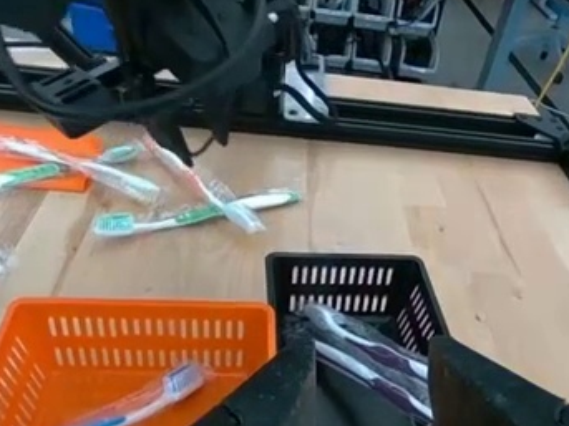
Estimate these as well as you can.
> Using clock directions with 12 straight ahead, is the black bin located at (375, 287) nearer 9 o'clock or 3 o'clock for someone behind the camera facing the same way?
3 o'clock
> To centre the black bin located at (375, 287) in the next shot, should the wrist yaw right or left?
Right
